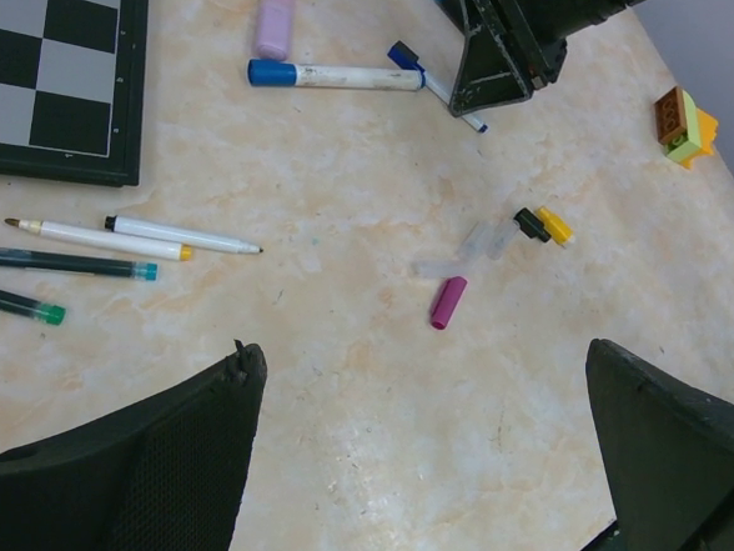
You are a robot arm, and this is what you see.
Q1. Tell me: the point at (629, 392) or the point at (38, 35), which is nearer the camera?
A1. point at (629, 392)

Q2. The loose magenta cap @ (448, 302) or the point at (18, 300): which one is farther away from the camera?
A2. loose magenta cap @ (448, 302)

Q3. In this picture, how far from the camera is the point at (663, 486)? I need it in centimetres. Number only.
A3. 9.3

